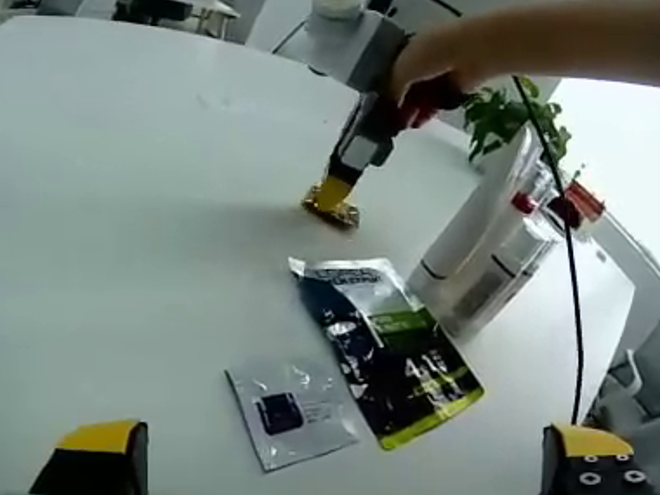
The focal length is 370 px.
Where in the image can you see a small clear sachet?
[290, 410]

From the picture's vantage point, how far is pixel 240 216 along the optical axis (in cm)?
31.5

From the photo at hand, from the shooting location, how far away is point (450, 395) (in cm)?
25.4

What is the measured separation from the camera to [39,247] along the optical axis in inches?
7.34

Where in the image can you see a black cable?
(577, 308)

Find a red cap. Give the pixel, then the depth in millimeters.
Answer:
[523, 204], 302 millimeters

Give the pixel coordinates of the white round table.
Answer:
[68,198]

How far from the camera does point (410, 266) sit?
0.38 metres

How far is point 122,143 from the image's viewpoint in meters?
0.32

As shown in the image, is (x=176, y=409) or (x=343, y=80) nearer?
(x=176, y=409)

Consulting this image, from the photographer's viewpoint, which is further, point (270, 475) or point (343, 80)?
point (343, 80)

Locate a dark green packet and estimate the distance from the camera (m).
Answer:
[389, 349], 0.261 m

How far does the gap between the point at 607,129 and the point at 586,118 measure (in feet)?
0.56

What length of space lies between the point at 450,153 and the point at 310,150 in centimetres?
65.0

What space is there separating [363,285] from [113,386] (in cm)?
21.3

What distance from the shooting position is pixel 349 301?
28.5cm

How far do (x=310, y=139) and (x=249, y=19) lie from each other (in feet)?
8.30

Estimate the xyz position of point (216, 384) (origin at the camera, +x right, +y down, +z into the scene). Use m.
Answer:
(-0.063, 0.075, 0.185)

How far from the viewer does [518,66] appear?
23.0 cm

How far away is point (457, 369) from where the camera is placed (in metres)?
0.28

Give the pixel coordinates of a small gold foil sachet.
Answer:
(344,216)

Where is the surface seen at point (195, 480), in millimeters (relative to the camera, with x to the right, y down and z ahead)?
(-64, 107, 138)

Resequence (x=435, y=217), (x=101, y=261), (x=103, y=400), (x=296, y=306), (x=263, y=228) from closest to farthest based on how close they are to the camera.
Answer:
(x=103, y=400)
(x=101, y=261)
(x=296, y=306)
(x=263, y=228)
(x=435, y=217)
